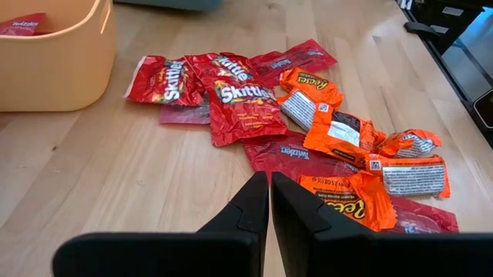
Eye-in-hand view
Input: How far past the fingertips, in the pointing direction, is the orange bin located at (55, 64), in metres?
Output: around 0.081 m
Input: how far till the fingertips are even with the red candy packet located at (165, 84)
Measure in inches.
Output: around 5.7 in
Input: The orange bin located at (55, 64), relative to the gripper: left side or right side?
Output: left
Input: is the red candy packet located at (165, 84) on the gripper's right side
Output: no
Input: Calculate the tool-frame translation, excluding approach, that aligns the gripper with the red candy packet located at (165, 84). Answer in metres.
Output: left 0.091 m and up 0.025 m
